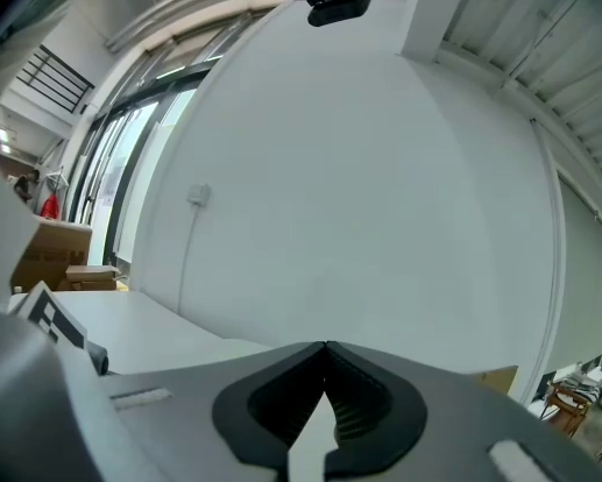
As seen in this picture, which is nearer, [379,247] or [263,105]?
[379,247]

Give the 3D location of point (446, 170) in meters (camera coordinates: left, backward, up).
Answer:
(-0.581, -0.555, 0.304)

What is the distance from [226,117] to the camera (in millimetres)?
769

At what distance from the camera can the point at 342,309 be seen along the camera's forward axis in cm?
55.6

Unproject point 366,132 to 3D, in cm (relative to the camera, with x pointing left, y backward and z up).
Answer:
(-25.2, -63.2, 45.1)

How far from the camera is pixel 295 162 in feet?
2.177

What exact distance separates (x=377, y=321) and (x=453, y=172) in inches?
26.68

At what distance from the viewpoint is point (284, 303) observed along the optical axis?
1.953 feet

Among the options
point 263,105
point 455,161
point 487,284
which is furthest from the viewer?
point 263,105

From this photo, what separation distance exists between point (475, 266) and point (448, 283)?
151 mm

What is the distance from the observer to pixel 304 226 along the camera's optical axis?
0.622 metres

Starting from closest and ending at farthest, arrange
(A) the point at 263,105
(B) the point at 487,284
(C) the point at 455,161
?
(B) the point at 487,284 → (C) the point at 455,161 → (A) the point at 263,105

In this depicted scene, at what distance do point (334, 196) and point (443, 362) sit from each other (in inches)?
30.45

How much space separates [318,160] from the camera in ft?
2.126

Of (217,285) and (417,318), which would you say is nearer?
(417,318)

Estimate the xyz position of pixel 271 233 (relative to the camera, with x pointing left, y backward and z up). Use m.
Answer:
(0.105, -0.641, 0.028)

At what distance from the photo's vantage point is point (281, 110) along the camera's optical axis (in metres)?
0.715

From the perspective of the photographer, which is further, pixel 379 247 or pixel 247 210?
pixel 247 210

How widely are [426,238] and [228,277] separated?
2.461ft

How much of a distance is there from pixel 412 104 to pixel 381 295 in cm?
87.6

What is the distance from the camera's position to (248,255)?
0.646 metres

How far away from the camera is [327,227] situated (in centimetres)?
60.7

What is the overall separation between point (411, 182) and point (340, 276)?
448mm
